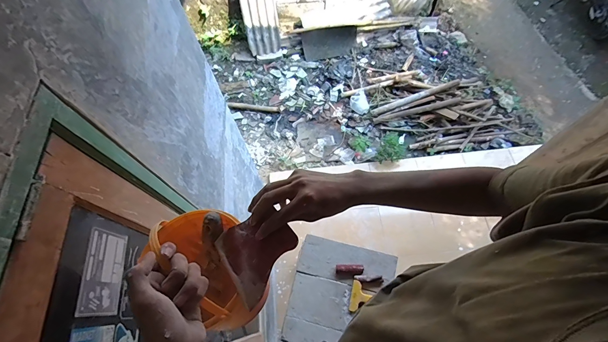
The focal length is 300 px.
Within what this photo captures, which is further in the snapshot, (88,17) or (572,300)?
(88,17)

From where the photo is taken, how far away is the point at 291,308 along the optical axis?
103.9 centimetres

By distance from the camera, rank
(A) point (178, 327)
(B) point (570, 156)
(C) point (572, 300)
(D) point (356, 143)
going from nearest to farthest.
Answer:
1. (C) point (572, 300)
2. (A) point (178, 327)
3. (B) point (570, 156)
4. (D) point (356, 143)

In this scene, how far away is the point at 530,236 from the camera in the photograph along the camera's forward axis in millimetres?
245

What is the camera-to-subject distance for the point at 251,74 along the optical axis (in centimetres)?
279.3

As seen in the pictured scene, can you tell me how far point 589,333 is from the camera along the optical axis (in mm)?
164

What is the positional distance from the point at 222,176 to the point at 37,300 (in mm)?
770

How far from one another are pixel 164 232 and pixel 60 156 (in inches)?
6.78

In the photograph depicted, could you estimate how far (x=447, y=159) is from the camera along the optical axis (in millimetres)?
2320

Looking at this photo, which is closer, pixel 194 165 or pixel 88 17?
pixel 88 17

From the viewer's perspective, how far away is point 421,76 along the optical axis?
260.5 centimetres

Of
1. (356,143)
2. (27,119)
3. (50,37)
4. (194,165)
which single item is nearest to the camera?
(27,119)

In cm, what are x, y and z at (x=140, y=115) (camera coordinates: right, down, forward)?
(-32.8, -11.1, 59.7)

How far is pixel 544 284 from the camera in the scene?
0.207 metres

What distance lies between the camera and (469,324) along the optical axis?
241mm

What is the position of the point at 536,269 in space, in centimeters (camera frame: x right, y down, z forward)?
(17.2, 7.3, 22.1)

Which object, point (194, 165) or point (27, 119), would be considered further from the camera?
point (194, 165)

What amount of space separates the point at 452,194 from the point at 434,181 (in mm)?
30

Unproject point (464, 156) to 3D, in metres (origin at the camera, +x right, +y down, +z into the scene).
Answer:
(1.261, -0.113, 2.336)

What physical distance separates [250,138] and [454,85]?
175.8 centimetres

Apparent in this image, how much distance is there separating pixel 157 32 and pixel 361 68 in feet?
7.399

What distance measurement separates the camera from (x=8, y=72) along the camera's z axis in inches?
13.23

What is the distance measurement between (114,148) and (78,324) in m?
0.270
